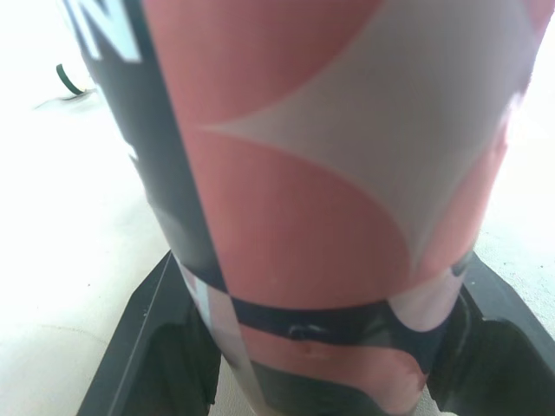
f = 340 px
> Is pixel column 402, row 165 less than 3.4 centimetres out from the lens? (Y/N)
N
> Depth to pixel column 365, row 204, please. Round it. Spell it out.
five centimetres
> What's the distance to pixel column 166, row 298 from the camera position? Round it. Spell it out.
six centimetres
